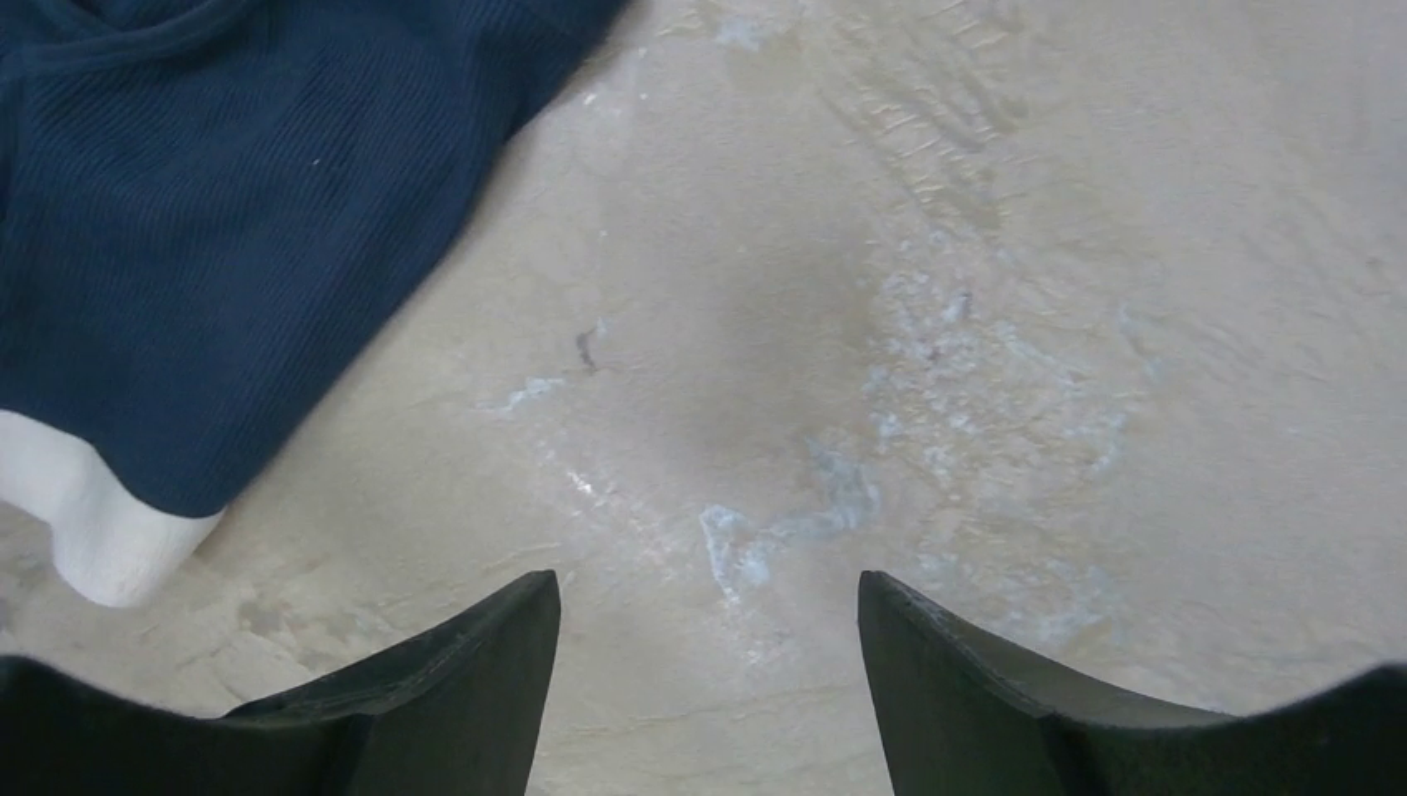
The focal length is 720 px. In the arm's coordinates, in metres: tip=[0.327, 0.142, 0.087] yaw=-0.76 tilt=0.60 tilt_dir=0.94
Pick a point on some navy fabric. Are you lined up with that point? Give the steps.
Navy fabric: at (251, 141)
Spot straight below the gripper: (728, 487)
Error right in the image ≈ -0.135 m
Error up in the image ≈ 0.103 m
Image right, in the arm's axes = (cos(yaw), sin(yaw)) = (cos(-0.76), sin(-0.76)) = (0.725, -0.689)
Image up, in the arm's axes = (-sin(yaw), cos(yaw)) = (0.689, 0.725)
Move = error right × image right + error up × image up = -0.135 × (0.725, -0.689) + 0.103 × (0.689, 0.725) = (-0.027, 0.168) m
Target = tip + move = (0.327, 0.142) + (-0.027, 0.168) = (0.300, 0.310) m
Distance to move = √((-0.027)² + 0.168²) = 0.170 m
Lined up (within 0.02 m)? 0.170 ≥ 0.02, so no
